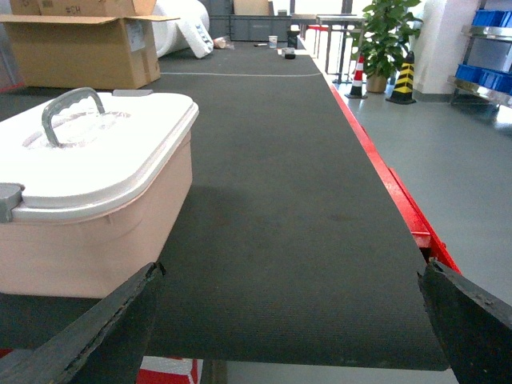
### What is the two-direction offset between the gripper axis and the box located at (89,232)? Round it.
left 16 cm, down 10 cm

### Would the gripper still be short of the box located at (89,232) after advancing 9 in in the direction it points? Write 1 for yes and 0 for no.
0

